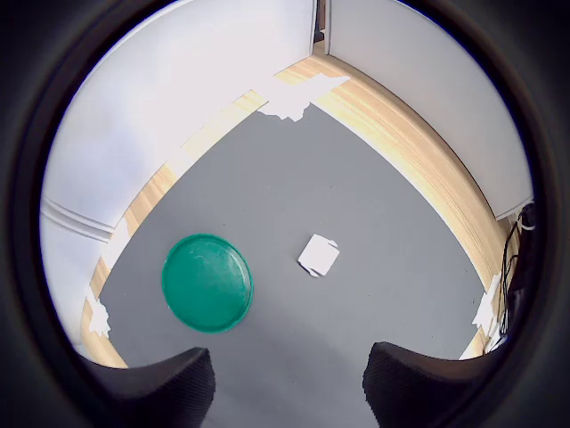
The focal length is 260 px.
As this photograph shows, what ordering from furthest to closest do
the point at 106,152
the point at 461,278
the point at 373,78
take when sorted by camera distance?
the point at 373,78, the point at 461,278, the point at 106,152

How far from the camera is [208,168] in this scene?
22.8 centimetres

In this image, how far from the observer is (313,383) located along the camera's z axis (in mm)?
175

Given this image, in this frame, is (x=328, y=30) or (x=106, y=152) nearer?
(x=106, y=152)

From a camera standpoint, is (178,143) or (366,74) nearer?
(178,143)

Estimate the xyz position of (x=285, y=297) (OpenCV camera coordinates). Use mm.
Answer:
(-2, 61, 197)

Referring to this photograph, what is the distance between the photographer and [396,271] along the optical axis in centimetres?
19.9

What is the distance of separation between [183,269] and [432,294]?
0.23m

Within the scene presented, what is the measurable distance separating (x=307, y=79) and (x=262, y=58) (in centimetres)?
6.5

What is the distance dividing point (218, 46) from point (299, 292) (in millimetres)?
233

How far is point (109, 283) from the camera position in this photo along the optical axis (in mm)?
201

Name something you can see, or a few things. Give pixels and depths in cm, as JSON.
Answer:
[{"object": "lid", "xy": [207, 283], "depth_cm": 19.9}, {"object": "terminal", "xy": [318, 256], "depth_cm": 19.7}]

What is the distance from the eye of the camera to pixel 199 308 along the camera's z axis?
193 millimetres

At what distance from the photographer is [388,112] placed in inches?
9.46

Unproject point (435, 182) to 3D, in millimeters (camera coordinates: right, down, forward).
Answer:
(158, -41, 218)

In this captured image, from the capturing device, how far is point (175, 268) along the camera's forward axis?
0.20m

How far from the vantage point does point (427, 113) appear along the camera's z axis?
22.2 centimetres

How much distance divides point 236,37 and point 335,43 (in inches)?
5.87
